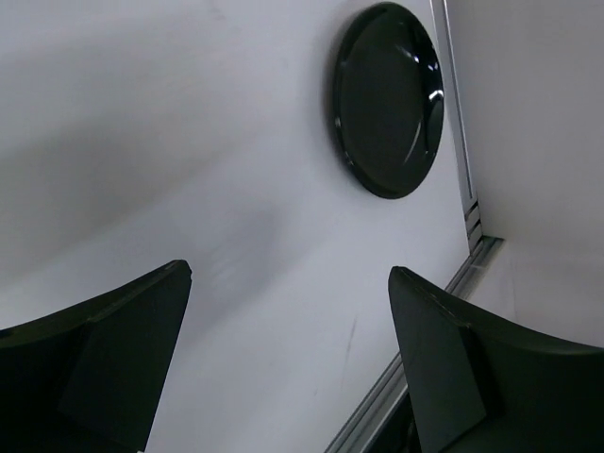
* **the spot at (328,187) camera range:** 28.0 cm
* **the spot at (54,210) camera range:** 16.2 cm
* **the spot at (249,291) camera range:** 24.1 cm
